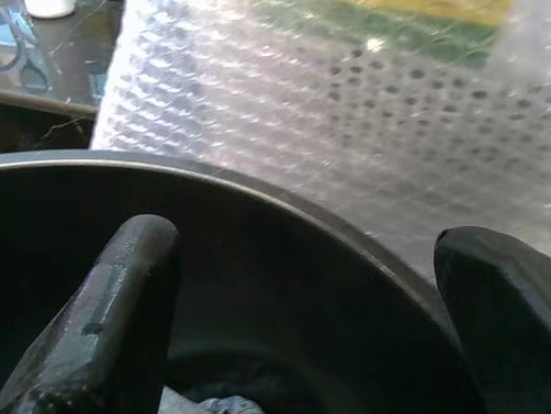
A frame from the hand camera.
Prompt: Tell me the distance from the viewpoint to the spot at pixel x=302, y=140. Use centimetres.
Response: 18.2 centimetres

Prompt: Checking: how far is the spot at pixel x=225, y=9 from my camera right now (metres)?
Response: 0.162 metres

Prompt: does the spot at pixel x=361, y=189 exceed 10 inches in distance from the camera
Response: no

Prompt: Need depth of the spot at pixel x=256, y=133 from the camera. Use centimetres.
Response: 18.6 centimetres

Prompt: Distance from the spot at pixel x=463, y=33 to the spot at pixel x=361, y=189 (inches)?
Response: 2.7 inches

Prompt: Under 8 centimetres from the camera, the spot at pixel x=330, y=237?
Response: no

